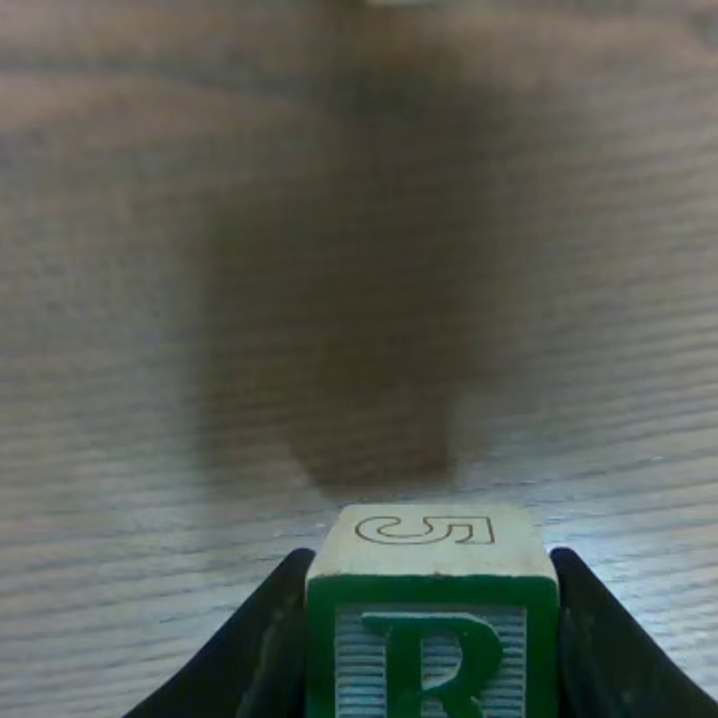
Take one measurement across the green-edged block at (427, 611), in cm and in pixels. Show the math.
Physical span: about 2.9 cm
Edge pixels: (308, 611), (557, 611)
Span in pixels = 557 - 308 = 249 px
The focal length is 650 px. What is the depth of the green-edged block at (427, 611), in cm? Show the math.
Distance = focal length * physical span / span in pixels = 650 * 2.9 / 249 = 7.6 cm
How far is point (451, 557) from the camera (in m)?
0.081
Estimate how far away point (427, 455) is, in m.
0.136
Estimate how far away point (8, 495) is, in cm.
13.1
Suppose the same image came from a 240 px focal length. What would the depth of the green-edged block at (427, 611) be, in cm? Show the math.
Distance = focal length * physical span / span in pixels = 240 * 2.9 / 249 = 2.8 cm
